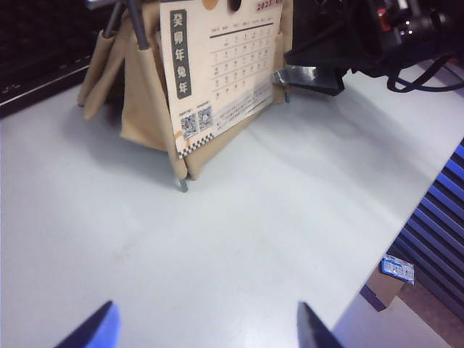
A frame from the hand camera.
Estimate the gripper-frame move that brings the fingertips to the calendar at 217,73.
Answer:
left by 10 mm; up by 22 mm; forward by 206 mm
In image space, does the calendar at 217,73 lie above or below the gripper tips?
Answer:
above
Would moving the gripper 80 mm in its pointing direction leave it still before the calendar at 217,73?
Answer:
yes
